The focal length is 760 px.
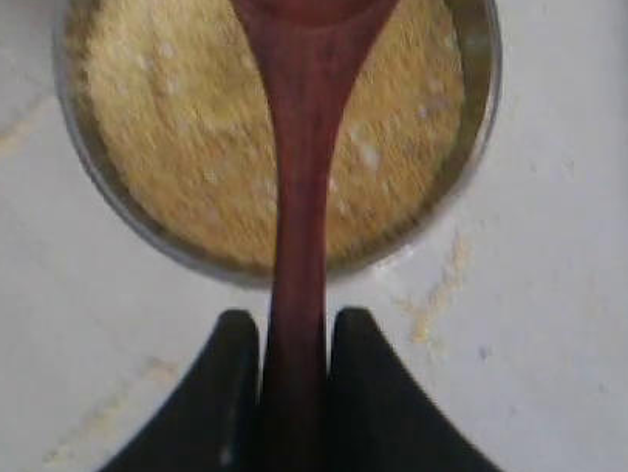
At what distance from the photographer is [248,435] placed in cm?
10.0

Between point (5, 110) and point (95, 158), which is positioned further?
point (5, 110)

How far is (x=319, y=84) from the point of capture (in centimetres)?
10.6

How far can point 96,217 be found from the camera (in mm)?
292

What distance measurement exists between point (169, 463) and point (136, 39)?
19.4 centimetres

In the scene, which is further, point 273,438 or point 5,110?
point 5,110

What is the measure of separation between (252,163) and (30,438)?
0.138 meters

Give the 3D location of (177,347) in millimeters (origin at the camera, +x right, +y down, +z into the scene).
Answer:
(-52, 42, 297)

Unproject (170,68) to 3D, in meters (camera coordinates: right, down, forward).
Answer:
(-0.048, -0.056, 0.250)

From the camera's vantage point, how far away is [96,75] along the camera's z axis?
0.242m

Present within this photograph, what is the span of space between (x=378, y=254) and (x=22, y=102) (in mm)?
150

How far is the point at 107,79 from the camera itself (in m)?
0.243

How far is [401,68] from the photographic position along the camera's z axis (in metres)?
0.254

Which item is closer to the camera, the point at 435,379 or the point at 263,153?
the point at 263,153

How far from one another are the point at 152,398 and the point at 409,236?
0.411 ft

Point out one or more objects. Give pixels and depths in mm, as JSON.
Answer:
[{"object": "wooden spoon", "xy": [302, 133], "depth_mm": 106}]

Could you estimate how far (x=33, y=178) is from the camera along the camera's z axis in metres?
0.289

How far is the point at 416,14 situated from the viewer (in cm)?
25.2
